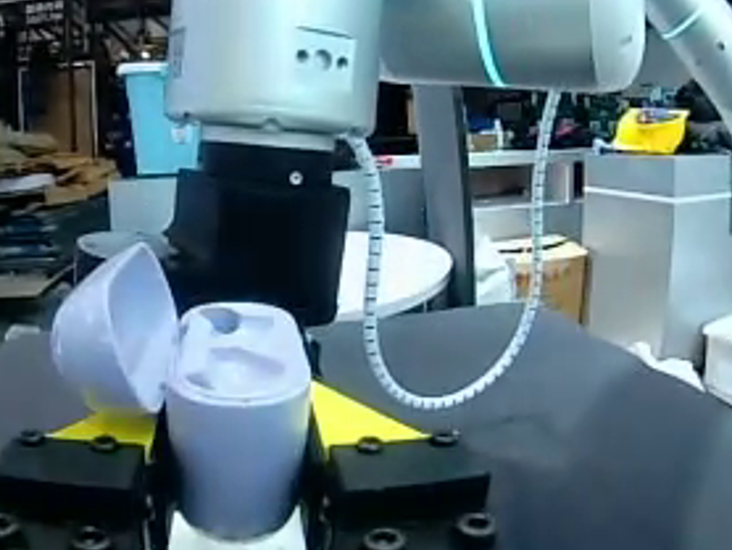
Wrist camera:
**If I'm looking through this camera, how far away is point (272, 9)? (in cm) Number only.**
18.7

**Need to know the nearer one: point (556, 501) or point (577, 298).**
point (556, 501)

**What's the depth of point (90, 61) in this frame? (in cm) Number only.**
518.3

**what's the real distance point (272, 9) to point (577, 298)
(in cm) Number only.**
248.5

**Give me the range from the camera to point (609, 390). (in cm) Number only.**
46.3

